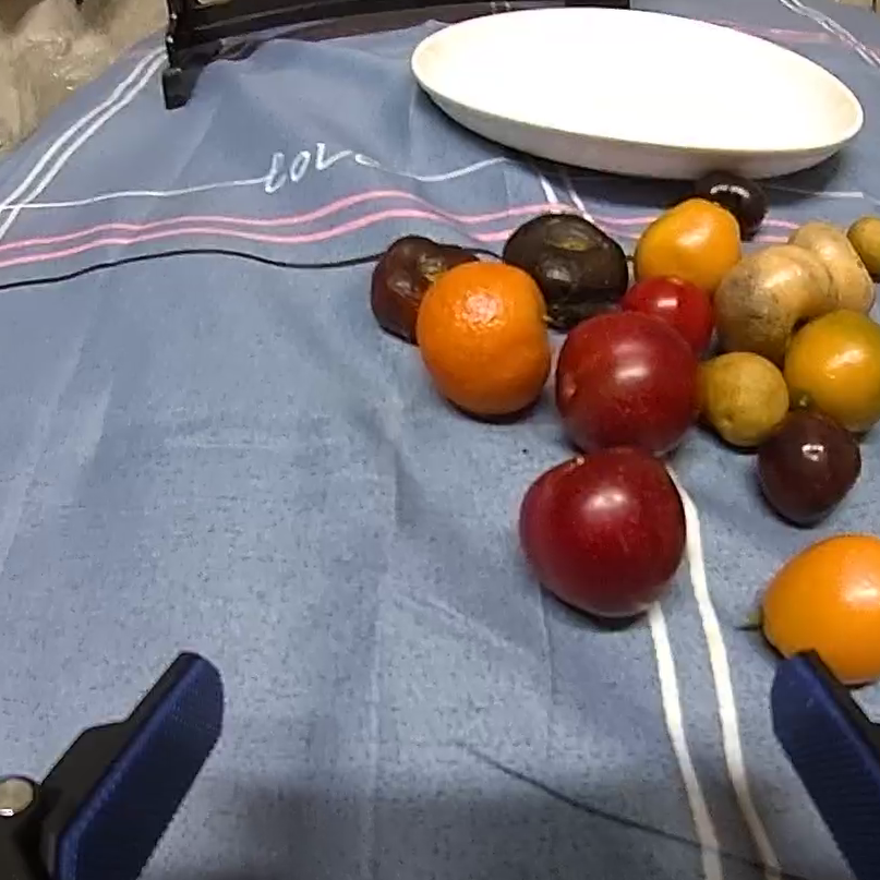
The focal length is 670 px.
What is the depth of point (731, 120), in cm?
33.8
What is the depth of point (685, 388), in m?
0.17
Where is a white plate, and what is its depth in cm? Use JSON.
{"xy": [601, 88], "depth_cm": 36.1}
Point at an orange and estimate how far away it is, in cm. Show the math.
Location: (480, 320)
Edge pixels: (473, 261), (491, 415)
Size in the image = √((491 - 473)² + (415 - 261)²) = 155 px
Actual size ≈ 4.4 cm
Depth = focal length × actual size / size in the image = 670 × 4.4 / 155 = 19.0 cm
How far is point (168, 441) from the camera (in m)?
0.20
